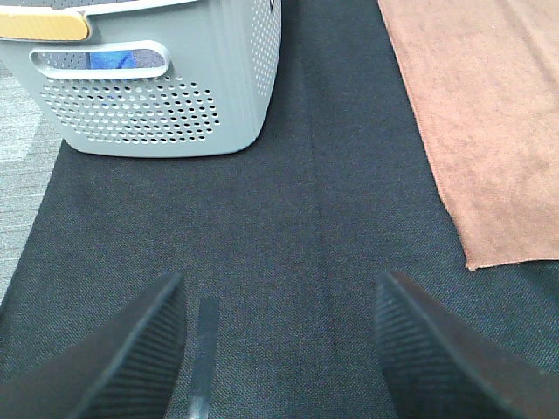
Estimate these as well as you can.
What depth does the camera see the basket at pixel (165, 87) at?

37.9 cm

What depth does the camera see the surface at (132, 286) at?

37.7 cm

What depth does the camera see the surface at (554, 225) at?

38.1 cm

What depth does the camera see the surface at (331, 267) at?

37.2 cm

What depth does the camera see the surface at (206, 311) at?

35.8 cm

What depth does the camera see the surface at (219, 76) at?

37.4 cm

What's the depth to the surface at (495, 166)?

42.4 cm

